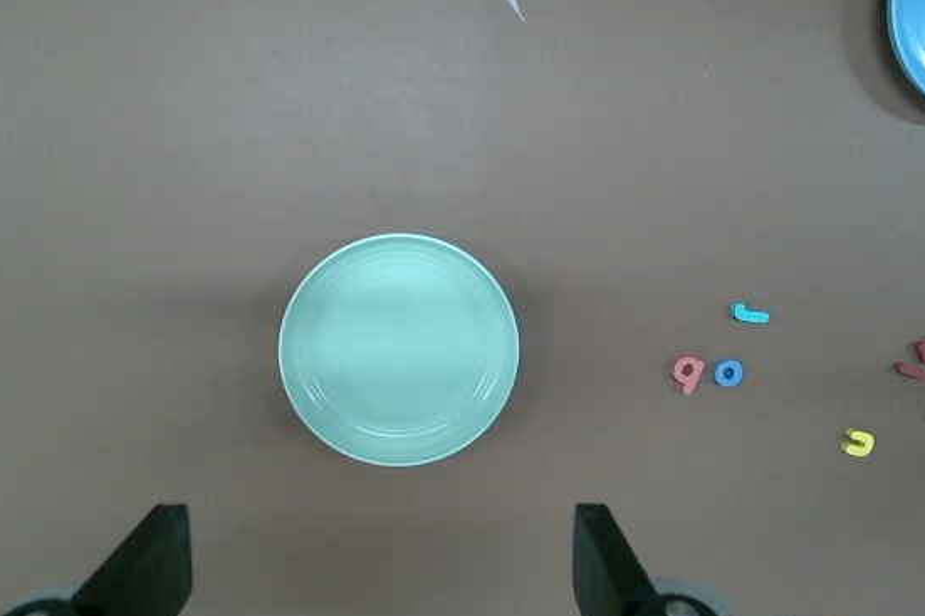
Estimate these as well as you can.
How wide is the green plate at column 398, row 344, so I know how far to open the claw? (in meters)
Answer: About 0.197 m
